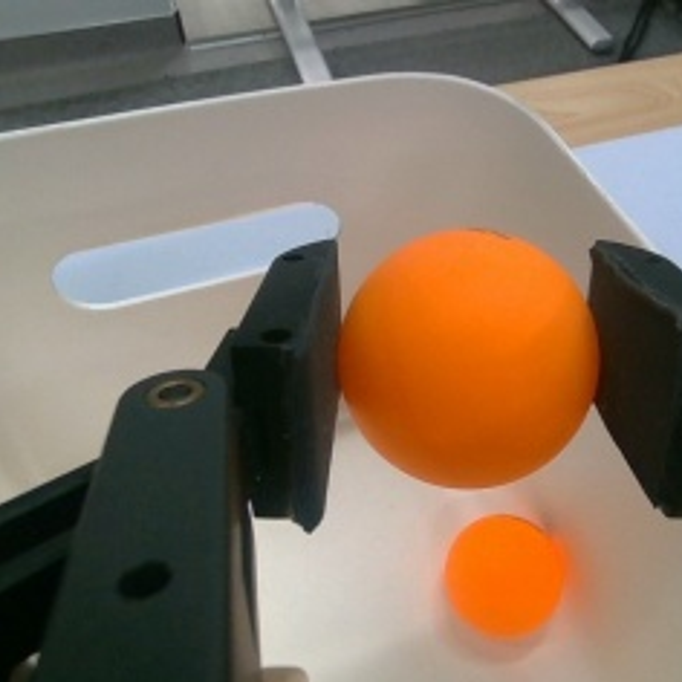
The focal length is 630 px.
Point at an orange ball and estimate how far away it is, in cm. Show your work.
Pixel: (507, 559)
Edge pixels: (451, 549), (557, 602)
Apparent size = sqrt((557 - 451)**2 + (602 - 549)**2) = 119 px
Real size ~ 4.1 cm
Depth = focal length * real size / apparent size = 630 * 4.1 / 119 = 21.7 cm
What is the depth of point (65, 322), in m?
0.180
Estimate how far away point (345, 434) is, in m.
0.268
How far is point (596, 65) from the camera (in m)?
1.687
